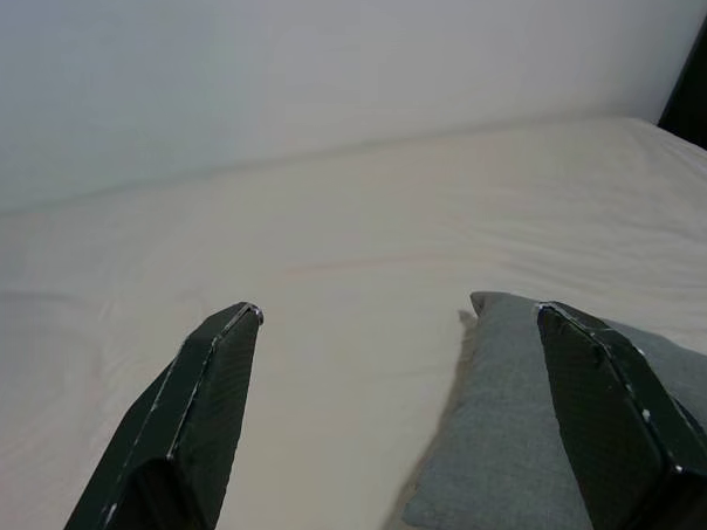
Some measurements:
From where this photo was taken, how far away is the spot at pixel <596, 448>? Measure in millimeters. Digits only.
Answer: 82
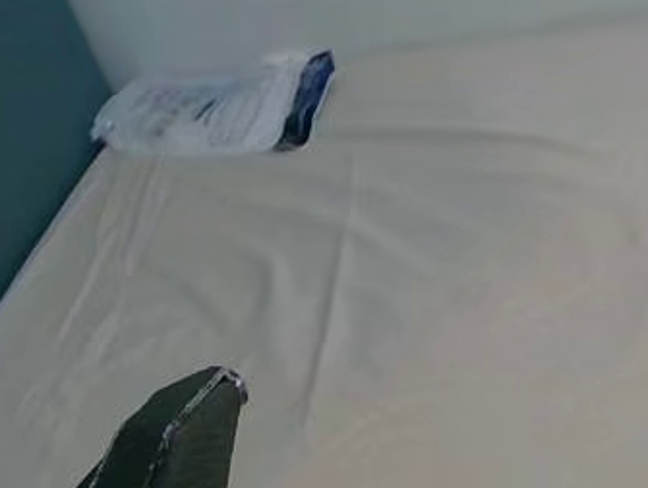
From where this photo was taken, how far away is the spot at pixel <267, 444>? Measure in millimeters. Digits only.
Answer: 600
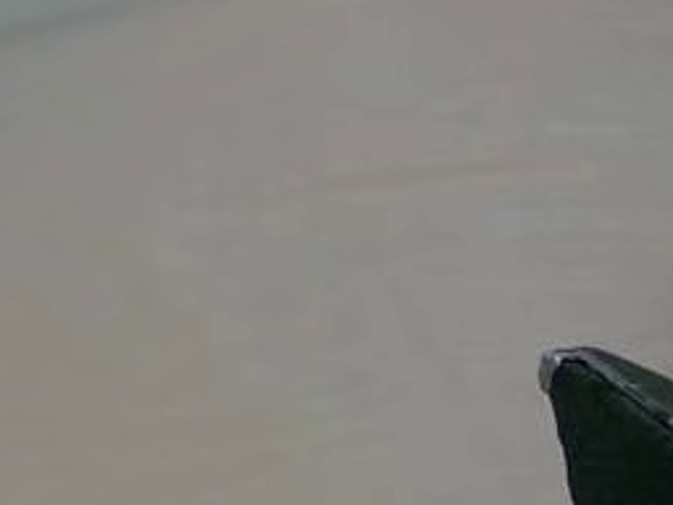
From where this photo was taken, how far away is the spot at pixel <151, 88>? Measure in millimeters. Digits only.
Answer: 813
